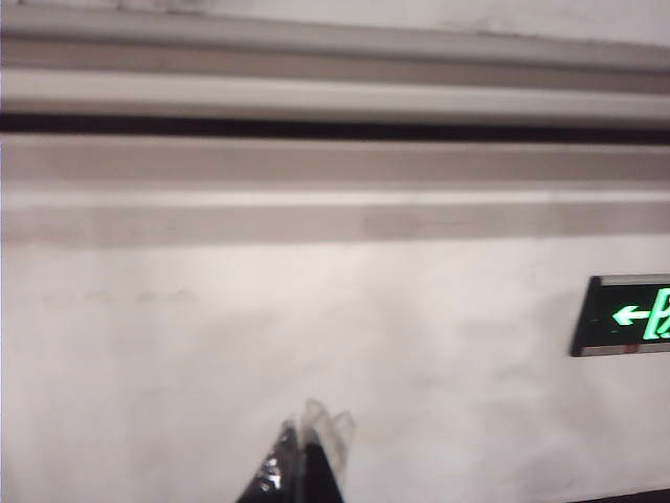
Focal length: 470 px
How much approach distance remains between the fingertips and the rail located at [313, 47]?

17.3 centimeters or so.

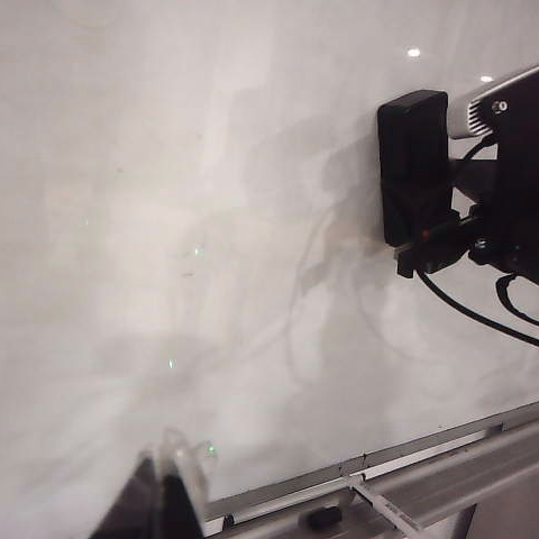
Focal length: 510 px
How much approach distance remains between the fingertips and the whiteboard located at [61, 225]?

11.3 centimeters or so.

